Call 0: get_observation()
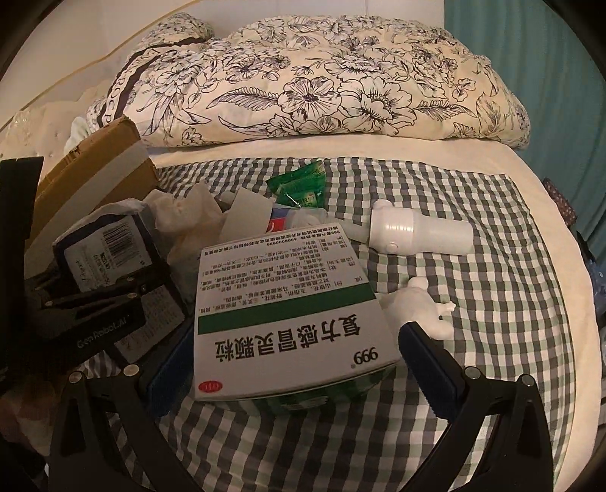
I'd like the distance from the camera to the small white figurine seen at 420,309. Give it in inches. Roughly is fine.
6 inches
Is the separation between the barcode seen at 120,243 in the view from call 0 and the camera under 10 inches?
yep
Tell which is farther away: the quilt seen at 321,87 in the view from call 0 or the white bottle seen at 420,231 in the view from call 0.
the quilt
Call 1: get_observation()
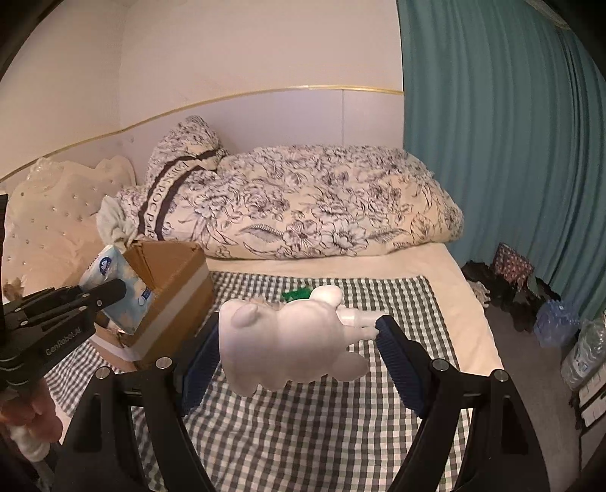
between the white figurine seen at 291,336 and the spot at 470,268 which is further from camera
the spot at 470,268
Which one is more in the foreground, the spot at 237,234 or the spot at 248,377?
the spot at 248,377
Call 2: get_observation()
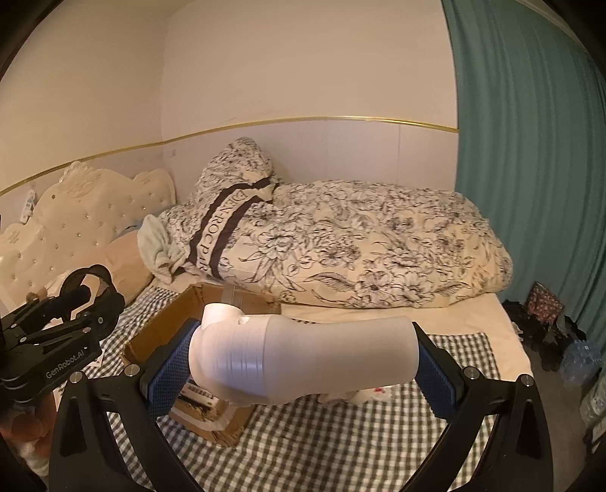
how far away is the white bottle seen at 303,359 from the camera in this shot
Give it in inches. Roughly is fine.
3 inches
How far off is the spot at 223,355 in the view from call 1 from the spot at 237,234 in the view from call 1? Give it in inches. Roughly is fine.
23 inches
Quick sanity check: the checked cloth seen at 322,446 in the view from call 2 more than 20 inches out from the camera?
nope
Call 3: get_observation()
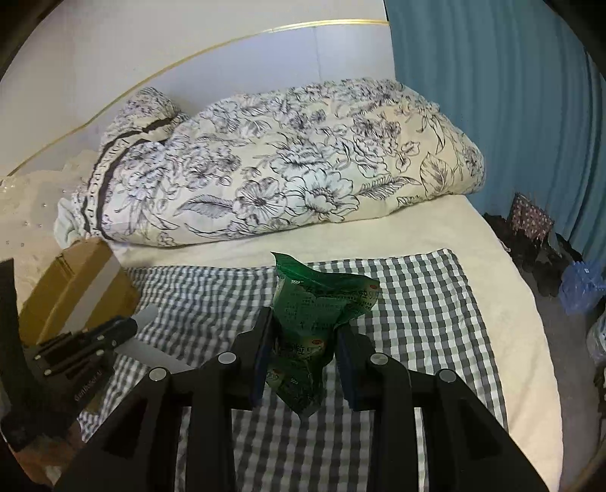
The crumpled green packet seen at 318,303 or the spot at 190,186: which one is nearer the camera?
the crumpled green packet seen at 318,303
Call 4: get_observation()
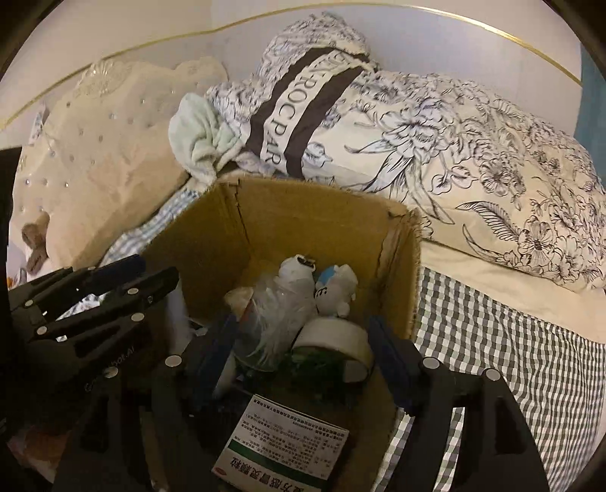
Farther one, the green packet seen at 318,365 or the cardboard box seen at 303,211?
the cardboard box
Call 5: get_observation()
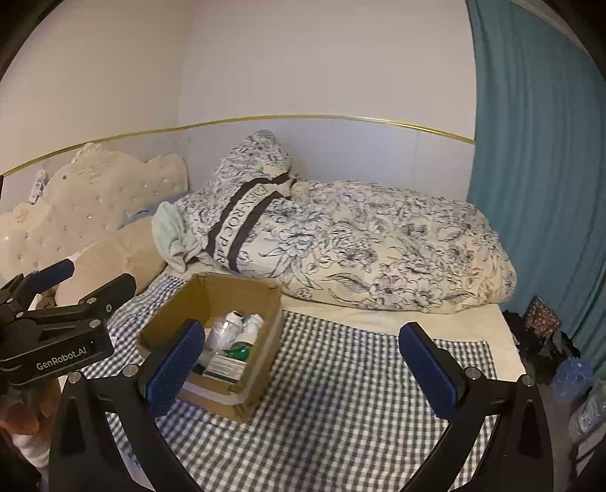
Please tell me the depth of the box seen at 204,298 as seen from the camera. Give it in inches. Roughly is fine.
22 inches
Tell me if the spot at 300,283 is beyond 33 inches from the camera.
nope
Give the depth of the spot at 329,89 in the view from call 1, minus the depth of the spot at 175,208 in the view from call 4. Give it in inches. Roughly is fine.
22 inches
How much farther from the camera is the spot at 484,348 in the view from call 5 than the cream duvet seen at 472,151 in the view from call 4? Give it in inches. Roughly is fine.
6 inches
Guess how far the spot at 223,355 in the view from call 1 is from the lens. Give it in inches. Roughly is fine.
4 inches
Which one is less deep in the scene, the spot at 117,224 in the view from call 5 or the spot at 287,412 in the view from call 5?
the spot at 287,412 in the view from call 5
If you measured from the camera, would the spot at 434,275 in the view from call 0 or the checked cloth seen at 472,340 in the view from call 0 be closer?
the checked cloth seen at 472,340 in the view from call 0
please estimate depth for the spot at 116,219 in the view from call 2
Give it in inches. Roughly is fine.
45 inches
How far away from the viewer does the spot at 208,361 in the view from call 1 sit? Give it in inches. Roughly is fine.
3 inches
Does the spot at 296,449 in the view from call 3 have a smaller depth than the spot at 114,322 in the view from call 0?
nope
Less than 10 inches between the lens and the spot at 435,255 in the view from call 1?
nope
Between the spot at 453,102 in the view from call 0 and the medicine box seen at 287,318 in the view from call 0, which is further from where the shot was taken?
the spot at 453,102 in the view from call 0
